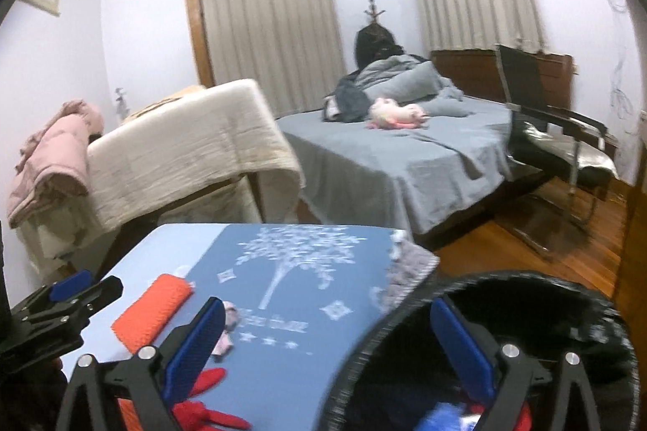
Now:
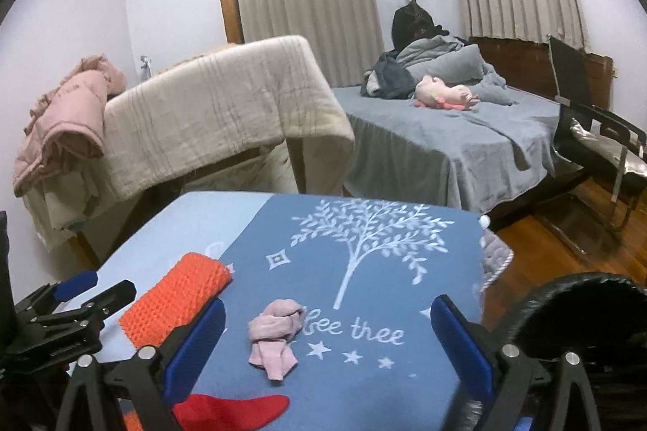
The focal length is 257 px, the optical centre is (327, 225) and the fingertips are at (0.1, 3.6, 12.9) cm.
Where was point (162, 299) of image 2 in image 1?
[143, 309]
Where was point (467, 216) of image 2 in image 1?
[381, 232]
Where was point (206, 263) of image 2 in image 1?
[175, 281]
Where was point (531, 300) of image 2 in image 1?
[418, 298]
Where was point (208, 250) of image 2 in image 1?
[176, 271]
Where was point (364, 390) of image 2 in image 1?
[276, 363]
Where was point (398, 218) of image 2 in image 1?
[319, 239]
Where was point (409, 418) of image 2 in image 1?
[304, 382]
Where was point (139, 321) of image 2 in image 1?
[126, 326]
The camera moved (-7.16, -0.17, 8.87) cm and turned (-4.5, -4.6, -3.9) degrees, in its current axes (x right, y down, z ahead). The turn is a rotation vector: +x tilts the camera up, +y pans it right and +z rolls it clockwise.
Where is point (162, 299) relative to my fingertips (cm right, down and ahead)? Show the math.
Match in image 1: (143, 309)
Lens distortion: too large to triangulate
Depth ≈ 24.1 cm
Right of the camera ≈ -19.0 cm
Down from the camera ≈ 8.5 cm
From the fingertips = (right, down, depth) - fingertips = (-19.0, 8.5, 24.1) - (0.1, 3.6, 12.9) = (-19.1, 4.9, 11.2) cm
Between the fingers? no
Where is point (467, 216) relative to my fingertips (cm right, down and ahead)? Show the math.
Match in image 1: (381, 232)
Lens distortion: too large to triangulate
Depth ≈ 31.2 cm
Right of the camera ≈ 19.0 cm
Down from the camera ≈ -1.2 cm
From the fingertips = (right, down, depth) - fingertips = (19.0, -1.2, 31.2) - (0.1, 3.6, 12.9) = (18.9, -4.8, 18.3) cm
Between the fingers? no
